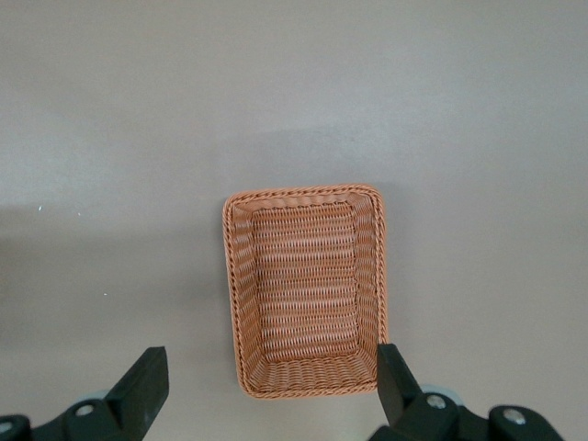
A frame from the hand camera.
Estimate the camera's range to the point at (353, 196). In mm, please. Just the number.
551
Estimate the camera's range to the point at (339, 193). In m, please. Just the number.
0.536
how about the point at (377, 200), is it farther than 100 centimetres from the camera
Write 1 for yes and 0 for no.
0
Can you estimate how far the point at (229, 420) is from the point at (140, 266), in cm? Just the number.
32.4
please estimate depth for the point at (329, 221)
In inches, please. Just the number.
23.3
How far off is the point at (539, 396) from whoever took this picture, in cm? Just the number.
63.5
